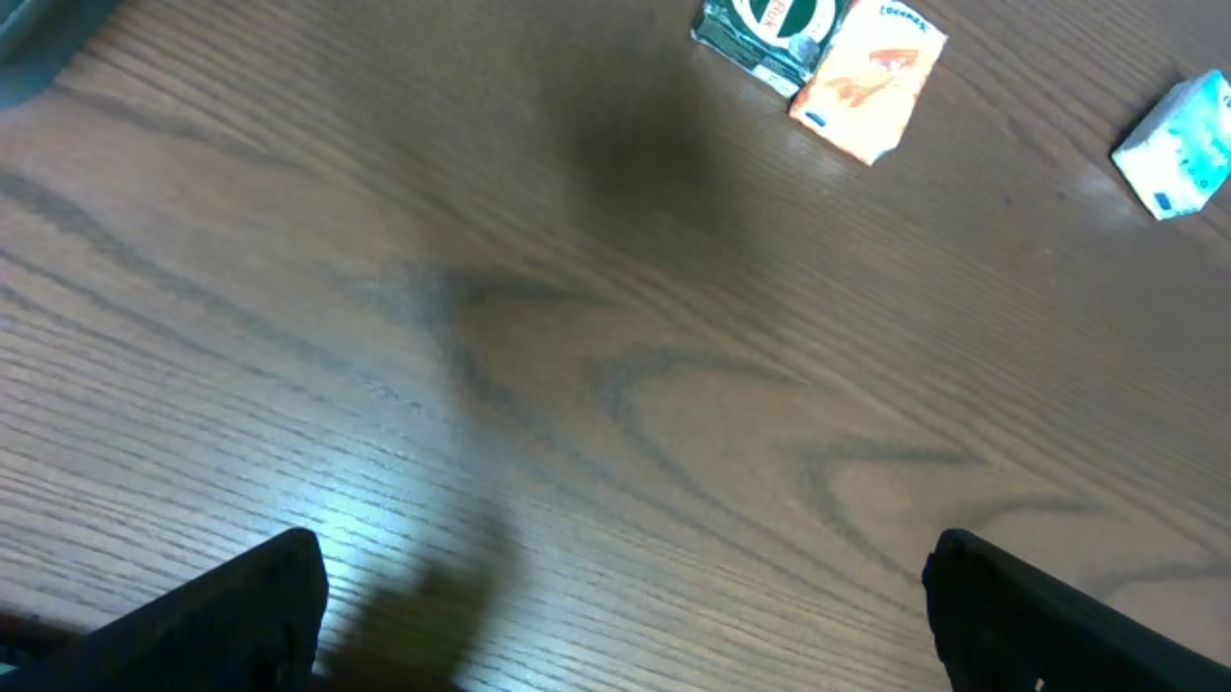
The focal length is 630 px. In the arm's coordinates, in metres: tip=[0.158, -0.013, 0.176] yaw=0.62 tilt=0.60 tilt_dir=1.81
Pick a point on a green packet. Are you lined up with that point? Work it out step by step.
Green packet: at (766, 31)
Going straight down, the gripper lands at: (511, 461)
Offset right in the image ≈ 0.109 m
Offset up in the image ≈ 0.200 m
Image right, in the arm's axes = (cos(yaw), sin(yaw)) = (cos(0.62), sin(0.62)) = (0.814, 0.581)
Image up, in the arm's axes = (-sin(yaw), cos(yaw)) = (-0.581, 0.814)
Move = offset right × image right + offset up × image up = 0.109 × (0.814, 0.581) + 0.200 × (-0.581, 0.814) = (-0.027, 0.226) m
New position = tip + move = (0.158, -0.013) + (-0.027, 0.226) = (0.131, 0.213) m
Length of the move = √((-0.027)² + 0.226²) = 0.228 m
Lined up (within 0.02 m)? 0.228 ≥ 0.02, so no
